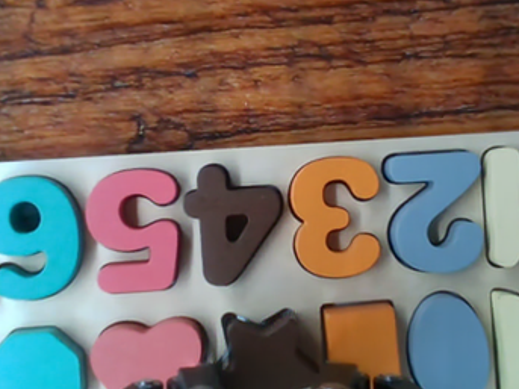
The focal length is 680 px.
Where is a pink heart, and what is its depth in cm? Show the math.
Position in the image: (138, 353)
Edge pixels: (91, 361), (203, 344)
Span in pixels = √((203 - 91)² + (361 - 344)²) = 113 px
Physical span ≈ 4.0 cm
Distance = focal length × physical span / span in pixels = 680 × 4.0 / 113 = 24.1 cm
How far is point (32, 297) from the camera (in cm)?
24.4
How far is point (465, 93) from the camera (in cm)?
27.3
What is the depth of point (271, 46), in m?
0.268
